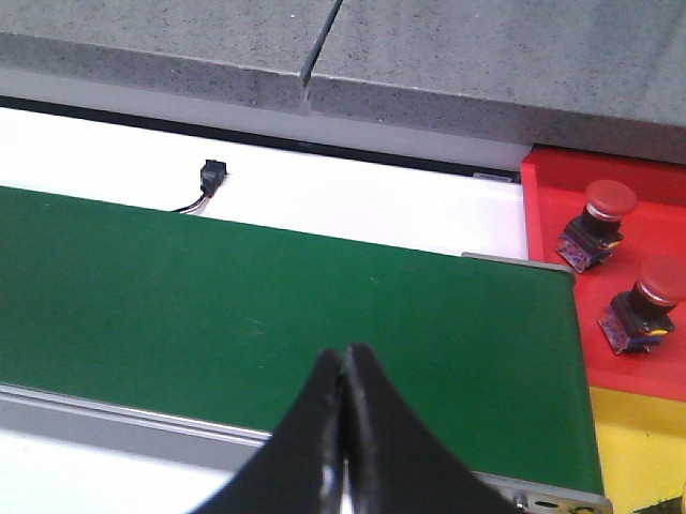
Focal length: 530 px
Tell me the distance from the viewpoint to the point at <556, 487>. -> roughly 0.270 metres
Between the point at <130, 392> and the point at <282, 250>, how far is it? -> roughly 0.131 metres
the point at <583, 373> further than 0.6 metres from cam
Answer yes or no. -> no
Tell me how far into the scene the point at <228, 49> sits, measured from the camera. -> roughly 0.500 metres
